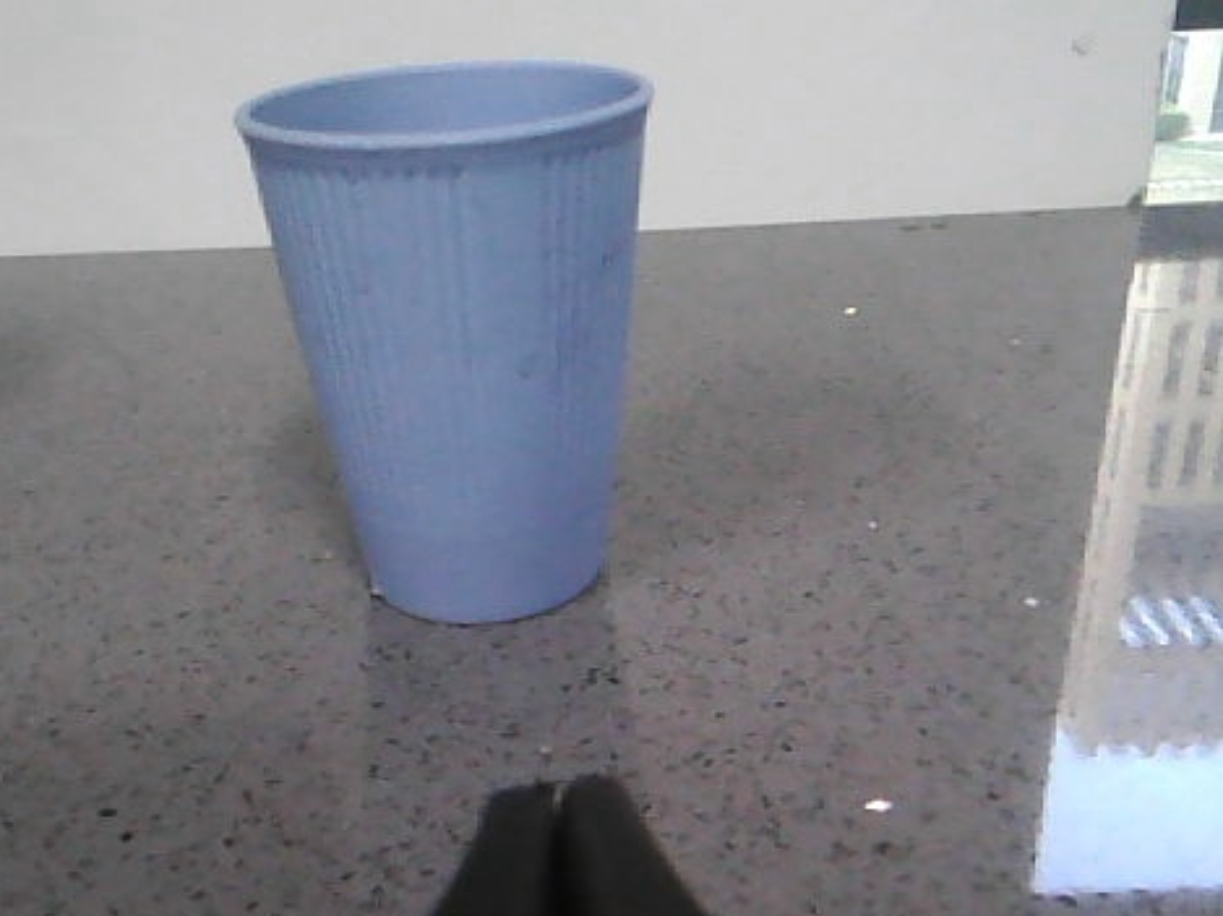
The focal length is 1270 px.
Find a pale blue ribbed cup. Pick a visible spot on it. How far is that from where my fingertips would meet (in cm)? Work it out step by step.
Where the fingertips would meet: pixel (572, 878), depth: about 11.7 cm
Pale blue ribbed cup: pixel (455, 199), depth: about 22.4 cm
Forward = object depth - fingertip depth = 22.4 - 11.7 = 10.7 cm
Right of the fingertips: about -2.0 cm
Down from the fingertips: about -9.0 cm
Distance = sqrt(forward^2 + right^2 + down^2) = sqrt(10.7^2 + (-2.0)^2 + (-9.0)^2) = 14.1 cm
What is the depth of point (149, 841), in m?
0.23
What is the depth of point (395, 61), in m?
0.53
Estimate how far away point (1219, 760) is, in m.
0.23
